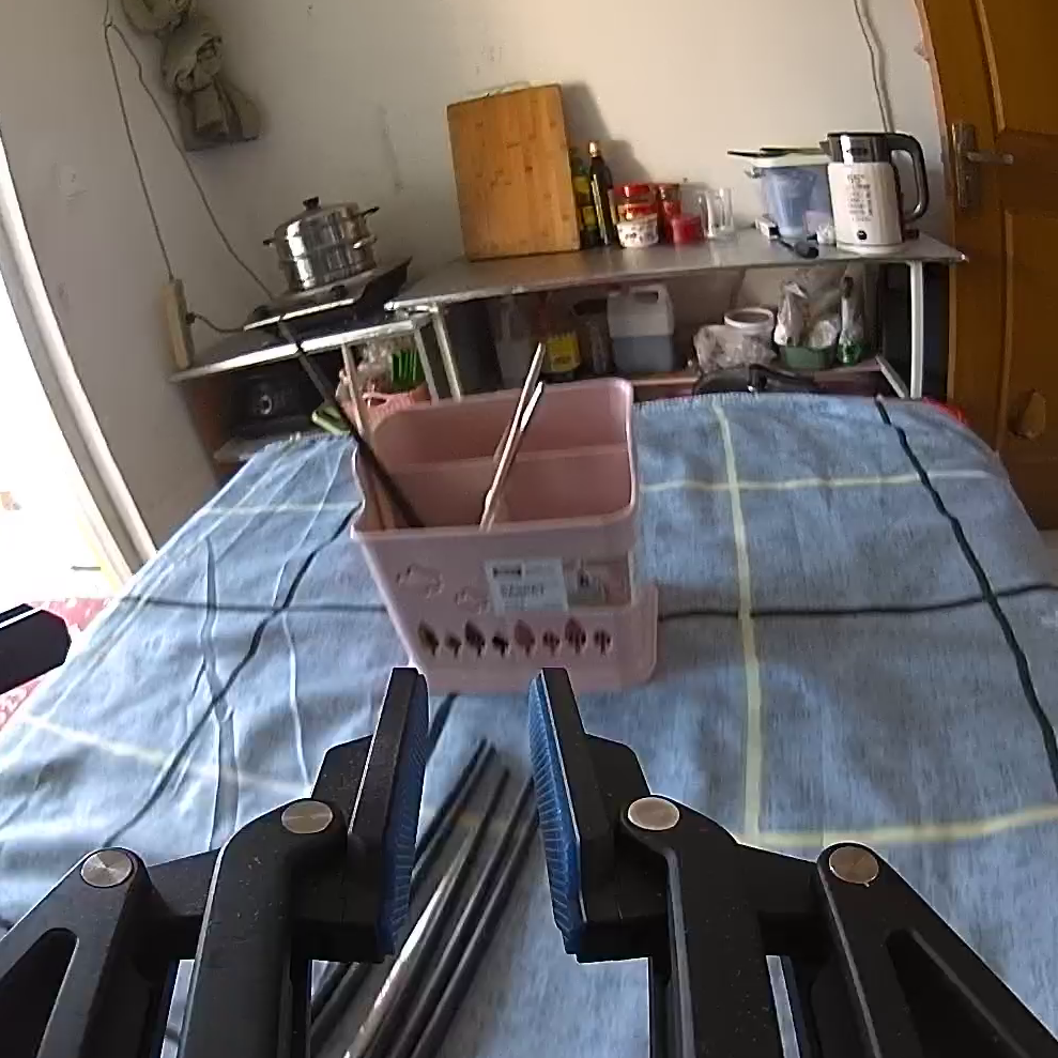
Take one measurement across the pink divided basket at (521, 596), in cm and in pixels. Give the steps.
True size ≈ 14.0 cm
Edge pixels: (367, 562), (637, 530)
Apparent size = √((637 − 367)² + (562 − 530)²) = 272 px
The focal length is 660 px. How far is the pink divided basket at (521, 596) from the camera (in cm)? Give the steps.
Depth = focal length × true size / apparent size = 660 × 14.0 / 272 = 34.0 cm
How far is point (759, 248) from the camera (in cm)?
120.6
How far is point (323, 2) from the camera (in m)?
1.38
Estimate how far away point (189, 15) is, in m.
1.38
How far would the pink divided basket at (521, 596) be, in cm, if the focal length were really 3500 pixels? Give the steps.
Depth = focal length × true size / apparent size = 3500 × 14.0 / 272 = 180.1 cm
